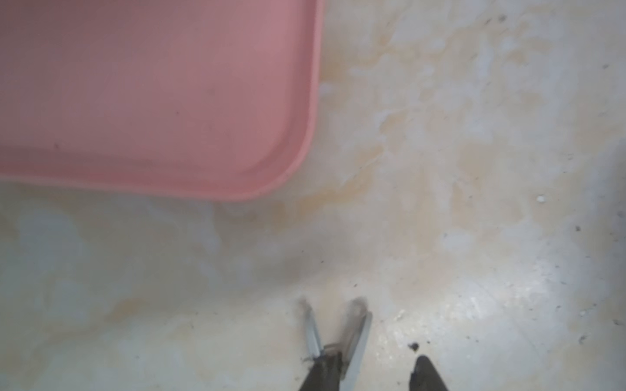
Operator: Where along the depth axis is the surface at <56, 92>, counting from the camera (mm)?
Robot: 135 mm
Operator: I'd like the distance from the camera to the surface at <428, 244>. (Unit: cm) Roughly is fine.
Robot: 13 cm
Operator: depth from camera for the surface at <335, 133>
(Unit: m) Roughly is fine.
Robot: 0.13 m
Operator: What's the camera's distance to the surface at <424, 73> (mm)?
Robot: 124 mm
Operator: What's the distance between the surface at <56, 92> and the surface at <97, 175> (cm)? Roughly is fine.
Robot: 3 cm
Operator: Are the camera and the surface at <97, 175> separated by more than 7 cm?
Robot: yep
